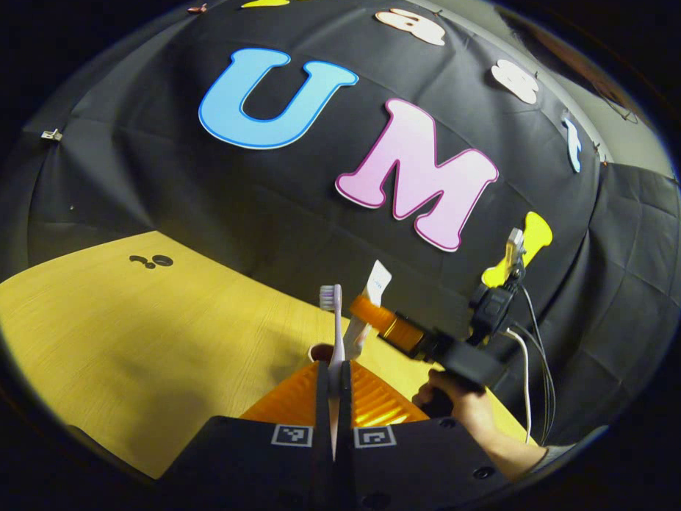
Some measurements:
Find the real distance, not the image one, between the spot at (x=535, y=238) and the spot at (x=350, y=131). Measure in cm. 62.1 centimeters.
How far apart, point to point, are the spot at (x=493, y=252) and the spot at (x=454, y=279) (cm)? 14.0 centimeters.
What's the camera depth reading for the spot at (x=454, y=279) (cm)? 59.0 centimeters.
distance camera the spot at (x=350, y=131)
Measure in cm. 43.6 centimeters.
Is the spot at (x=369, y=167) more distant from the camera than 40 centimeters? Yes.
